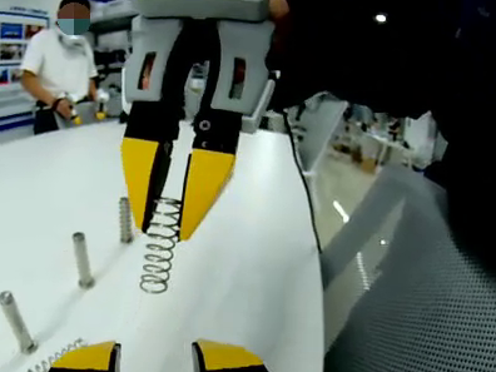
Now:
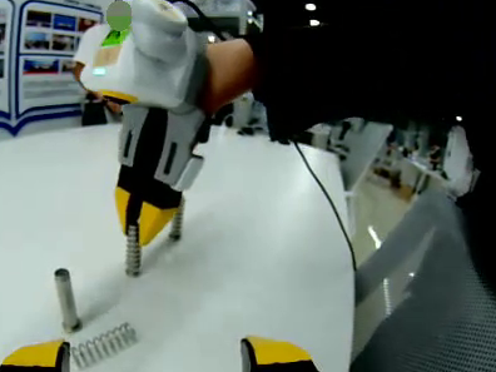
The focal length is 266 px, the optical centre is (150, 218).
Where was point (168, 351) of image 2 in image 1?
[127, 362]
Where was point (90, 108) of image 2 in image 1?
[41, 115]
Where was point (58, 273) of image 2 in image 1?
[2, 296]
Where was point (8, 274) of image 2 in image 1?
out of view
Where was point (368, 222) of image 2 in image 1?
[333, 198]
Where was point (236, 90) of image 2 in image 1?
moved
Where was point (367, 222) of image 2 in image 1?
[332, 198]
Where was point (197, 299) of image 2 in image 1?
[153, 304]
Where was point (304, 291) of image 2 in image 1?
[268, 280]
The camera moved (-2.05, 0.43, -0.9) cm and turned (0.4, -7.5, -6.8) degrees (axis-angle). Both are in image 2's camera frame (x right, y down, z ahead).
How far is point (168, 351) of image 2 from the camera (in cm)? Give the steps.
Match in image 1: (127, 362)
Lens distortion: too large to triangulate
Depth by eye ≈ 18.8 cm
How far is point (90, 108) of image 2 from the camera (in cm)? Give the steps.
Match in image 1: (41, 115)
Lens distortion: too large to triangulate
Depth by eye ≈ 150.3 cm
